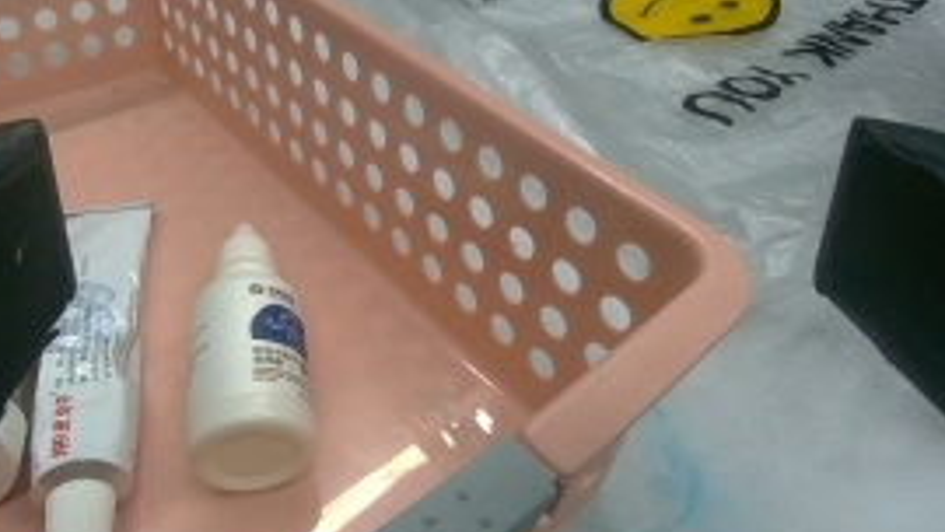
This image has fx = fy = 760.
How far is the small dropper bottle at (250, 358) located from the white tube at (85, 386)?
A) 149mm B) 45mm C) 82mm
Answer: B) 45mm
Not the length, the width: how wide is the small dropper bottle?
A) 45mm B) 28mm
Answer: B) 28mm
